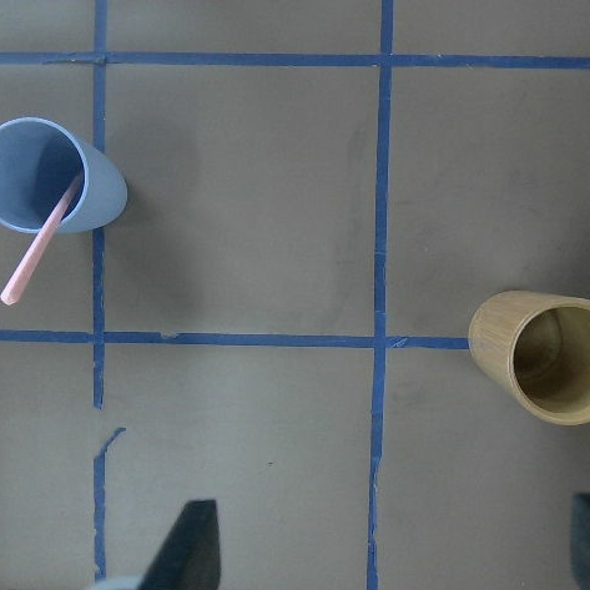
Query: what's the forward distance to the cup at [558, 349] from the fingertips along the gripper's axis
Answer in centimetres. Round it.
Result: 32 centimetres ahead.
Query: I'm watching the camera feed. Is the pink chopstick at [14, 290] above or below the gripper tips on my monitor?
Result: The pink chopstick at [14, 290] appears above the gripper tips in the picture.
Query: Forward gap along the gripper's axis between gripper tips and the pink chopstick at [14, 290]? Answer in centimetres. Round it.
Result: Roughly 15 centimetres.
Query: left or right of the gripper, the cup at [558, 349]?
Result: Right, as far as I can tell.
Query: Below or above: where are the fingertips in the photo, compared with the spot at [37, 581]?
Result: In the photo, the fingertips are above the spot at [37, 581].
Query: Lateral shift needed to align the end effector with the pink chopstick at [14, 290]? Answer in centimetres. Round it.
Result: Close to 19 centimetres to the left.
